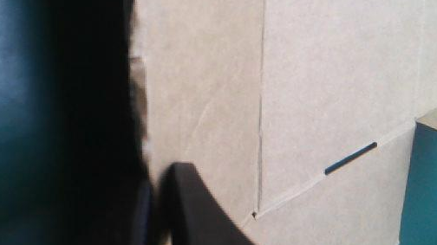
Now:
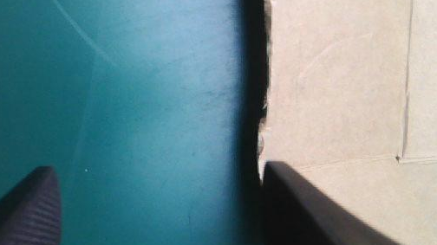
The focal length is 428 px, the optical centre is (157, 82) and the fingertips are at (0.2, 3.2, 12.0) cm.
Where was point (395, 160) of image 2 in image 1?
[252, 217]
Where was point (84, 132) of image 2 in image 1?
out of view
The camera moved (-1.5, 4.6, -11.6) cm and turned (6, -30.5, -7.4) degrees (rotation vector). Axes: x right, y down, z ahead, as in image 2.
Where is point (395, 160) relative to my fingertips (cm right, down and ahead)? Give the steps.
Same point in image 1: (252, 217)
Lens distortion: small
With the camera's turn undone = (252, 217) rotated by (-6, 30.5, 7.4) degrees = (537, 358)
Disparity in y = 358 - 160 = 198 px
Pixels from centre = 358 - 82 = 276 px
Depth = (focal length × move down - pixels from centre × move ahead) / disparity = (428 × 4.6 - 276 × (-11.6)) / 198 = (1968.8 - (-3201.6)) / 198 = 5170.4 / 198 = 26.1 cm
Right of the camera ≈ 14.3 cm
Down from the camera ≈ 4.7 cm
Offset = (right, down, depth) - fingertips = (14.3, 4.7, 26.1) - (0.2, 3.2, 12.0) = (14.1, 1.5, 14.1) cm
Would closing now pinch that exact spot? no
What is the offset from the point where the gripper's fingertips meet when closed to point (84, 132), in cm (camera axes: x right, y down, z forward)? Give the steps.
Same point in image 1: out of view, so can't triangulate
Estimated depth ≈ 23.5 cm
Right of the camera = (x - centre x) × depth / focal length = (84 - 157) × 23.5 / 428 = -4.0 cm
Down from the camera = (y - centre y) × depth / focal length = (132 - 82) × 23.5 / 428 = 2.7 cm
Offset = (right, down, depth) - fingertips = (-4.0, 2.7, 23.5) - (0.2, 3.2, 12.0) = (-4.2, -0.5, 11.5) cm
Would closing now pinch that exact spot? no
